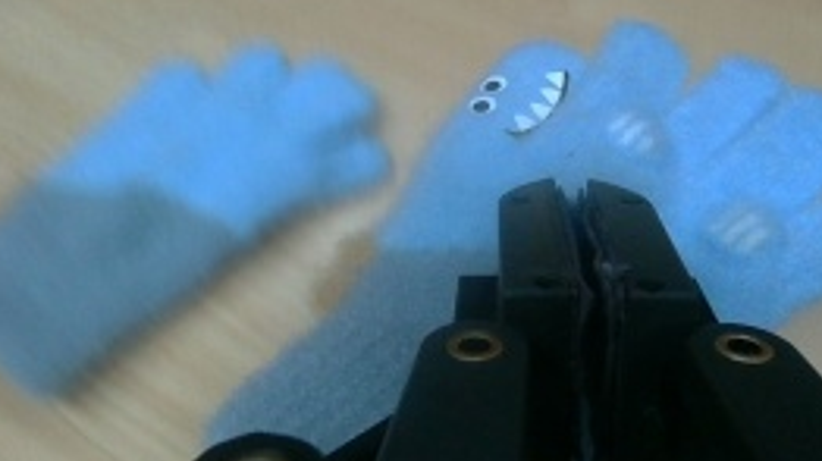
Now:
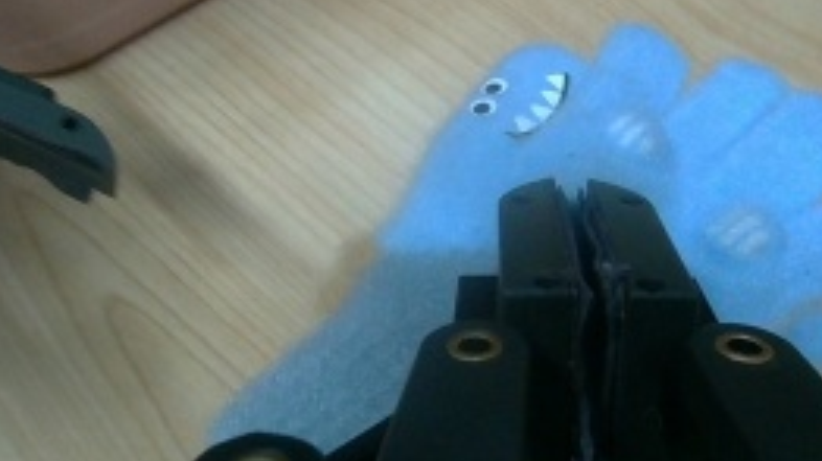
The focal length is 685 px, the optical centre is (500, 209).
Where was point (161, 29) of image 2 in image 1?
out of view
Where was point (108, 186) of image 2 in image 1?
moved
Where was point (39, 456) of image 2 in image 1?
out of view
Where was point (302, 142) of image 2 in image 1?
out of view
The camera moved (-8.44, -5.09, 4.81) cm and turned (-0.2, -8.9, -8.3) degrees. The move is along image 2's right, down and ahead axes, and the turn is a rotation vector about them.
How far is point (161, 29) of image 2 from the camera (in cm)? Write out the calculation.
In image 1: out of view, so can't triangulate
Depth by eye ≈ 23.1 cm
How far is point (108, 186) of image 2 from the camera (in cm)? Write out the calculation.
In image 1: it moved, so can't triangulate
Depth by eye ≈ 14.7 cm
